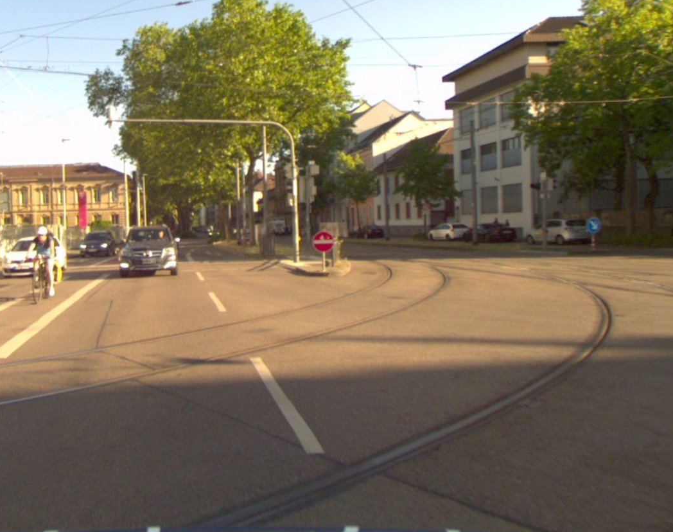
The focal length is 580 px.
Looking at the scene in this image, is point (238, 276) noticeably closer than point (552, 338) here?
No

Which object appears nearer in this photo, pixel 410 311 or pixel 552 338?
pixel 552 338

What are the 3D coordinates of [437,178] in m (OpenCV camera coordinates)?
(7.79, -7.75, 56.56)

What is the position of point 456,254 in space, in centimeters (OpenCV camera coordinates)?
(544, -66, 3321)

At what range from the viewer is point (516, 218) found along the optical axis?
175 ft

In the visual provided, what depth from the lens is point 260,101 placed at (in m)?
30.5

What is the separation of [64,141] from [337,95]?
22.4 m

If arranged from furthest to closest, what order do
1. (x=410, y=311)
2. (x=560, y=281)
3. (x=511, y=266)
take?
(x=511, y=266) > (x=560, y=281) > (x=410, y=311)

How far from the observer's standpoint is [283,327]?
10163 mm

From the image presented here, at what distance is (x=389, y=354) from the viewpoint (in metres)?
8.23

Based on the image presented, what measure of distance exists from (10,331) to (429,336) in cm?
661

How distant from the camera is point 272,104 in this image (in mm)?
28989

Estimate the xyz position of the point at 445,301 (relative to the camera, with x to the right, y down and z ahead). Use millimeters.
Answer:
(2059, 725, 13994)

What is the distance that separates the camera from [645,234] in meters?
42.1

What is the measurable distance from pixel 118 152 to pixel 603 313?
50.0 m

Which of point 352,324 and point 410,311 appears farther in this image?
point 410,311

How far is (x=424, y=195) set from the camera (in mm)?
55543

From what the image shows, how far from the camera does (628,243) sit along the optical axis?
36131mm

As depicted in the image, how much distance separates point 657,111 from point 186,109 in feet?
78.1

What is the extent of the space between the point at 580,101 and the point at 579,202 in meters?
19.2

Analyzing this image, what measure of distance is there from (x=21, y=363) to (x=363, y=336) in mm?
5038

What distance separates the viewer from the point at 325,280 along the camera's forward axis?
55.7 ft

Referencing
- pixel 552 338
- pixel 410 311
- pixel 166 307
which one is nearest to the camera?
pixel 552 338
